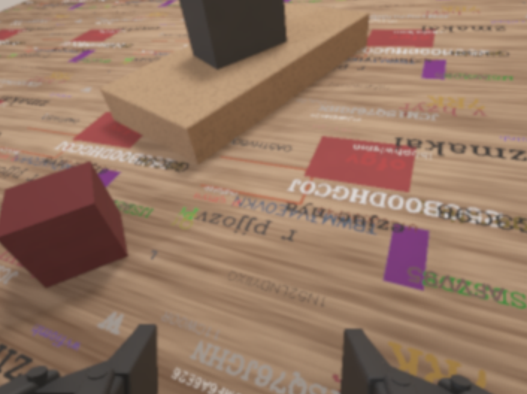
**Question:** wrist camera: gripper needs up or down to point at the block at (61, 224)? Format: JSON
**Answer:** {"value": "up"}

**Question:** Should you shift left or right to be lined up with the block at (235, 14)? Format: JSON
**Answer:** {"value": "left"}

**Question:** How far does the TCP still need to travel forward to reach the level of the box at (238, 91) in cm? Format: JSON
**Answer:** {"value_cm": 13.3}

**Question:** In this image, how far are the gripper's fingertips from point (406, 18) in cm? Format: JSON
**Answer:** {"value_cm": 37.9}

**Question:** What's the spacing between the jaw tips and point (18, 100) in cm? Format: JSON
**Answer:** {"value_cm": 36.2}

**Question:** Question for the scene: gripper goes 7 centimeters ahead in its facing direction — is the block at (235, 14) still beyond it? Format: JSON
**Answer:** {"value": true}

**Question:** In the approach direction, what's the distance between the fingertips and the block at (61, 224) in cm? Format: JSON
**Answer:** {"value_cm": 4.3}

